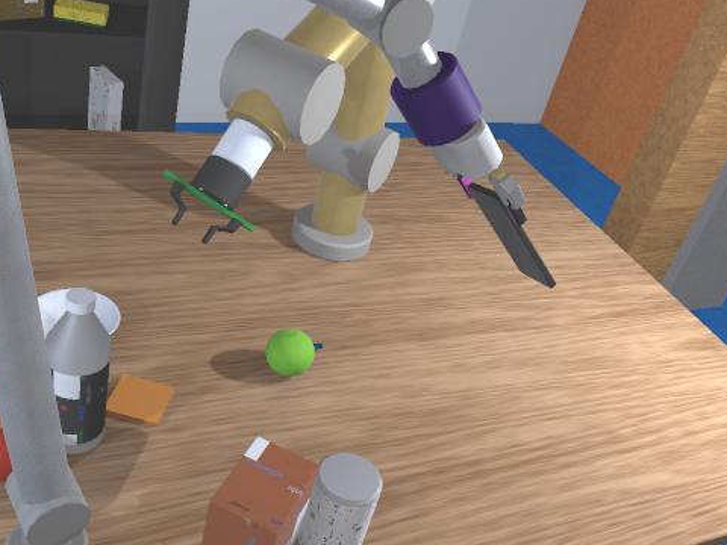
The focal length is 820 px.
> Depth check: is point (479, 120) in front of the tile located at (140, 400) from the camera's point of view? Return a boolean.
True
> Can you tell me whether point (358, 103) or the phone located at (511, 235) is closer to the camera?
phone located at (511, 235)
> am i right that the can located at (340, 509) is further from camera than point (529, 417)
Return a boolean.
False
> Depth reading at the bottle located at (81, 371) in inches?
35.1
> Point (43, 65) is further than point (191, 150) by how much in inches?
16.5
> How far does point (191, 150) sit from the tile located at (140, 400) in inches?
27.8
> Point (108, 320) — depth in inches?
45.1
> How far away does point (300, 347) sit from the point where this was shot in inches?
44.1
